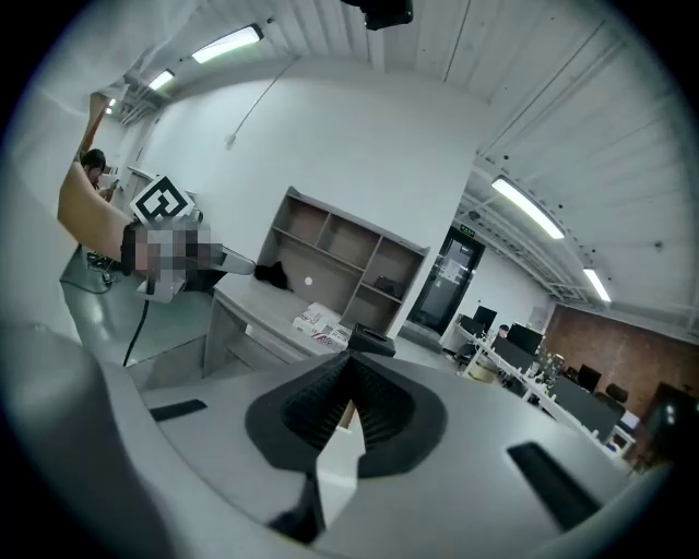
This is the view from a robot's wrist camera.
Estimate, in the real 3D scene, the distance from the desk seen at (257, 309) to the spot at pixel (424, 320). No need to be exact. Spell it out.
one hundred fifty-two inches
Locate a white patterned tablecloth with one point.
not visible
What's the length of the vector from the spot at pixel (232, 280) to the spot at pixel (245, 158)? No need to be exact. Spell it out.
forty-one inches
